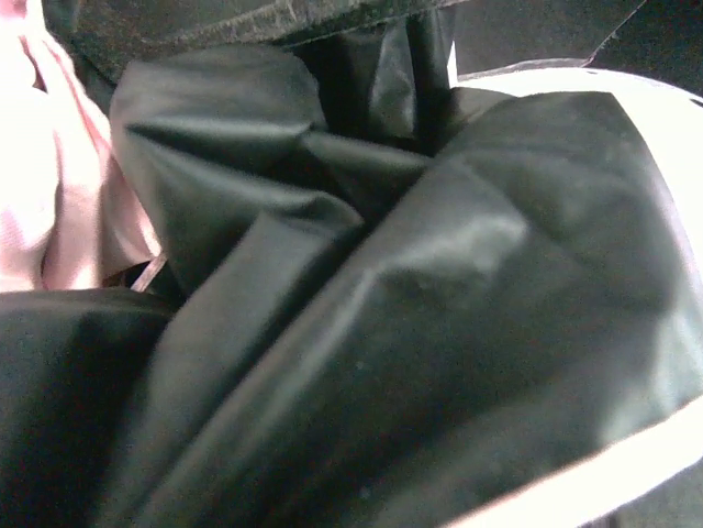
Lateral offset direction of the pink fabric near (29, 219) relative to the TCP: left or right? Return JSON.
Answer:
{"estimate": "left"}
